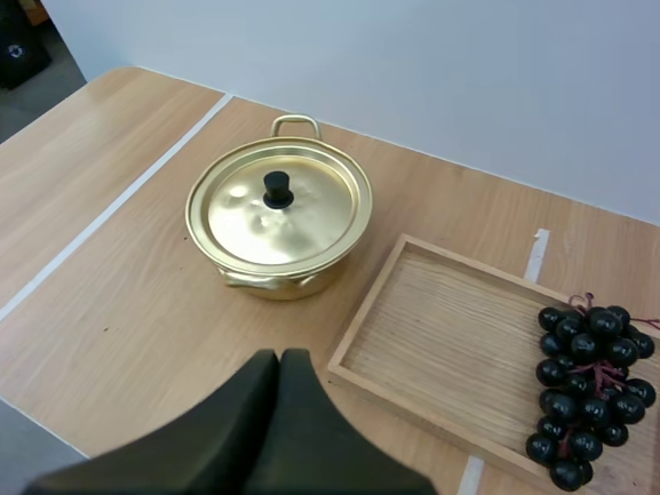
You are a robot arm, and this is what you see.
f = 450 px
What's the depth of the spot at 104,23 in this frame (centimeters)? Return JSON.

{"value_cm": 65}

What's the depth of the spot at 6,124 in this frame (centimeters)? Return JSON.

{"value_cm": 172}

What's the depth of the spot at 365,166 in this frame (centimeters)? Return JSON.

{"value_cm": 53}

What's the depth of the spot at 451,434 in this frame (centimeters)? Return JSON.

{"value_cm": 33}

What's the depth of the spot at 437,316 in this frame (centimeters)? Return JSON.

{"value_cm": 40}

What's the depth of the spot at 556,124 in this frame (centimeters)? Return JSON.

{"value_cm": 44}

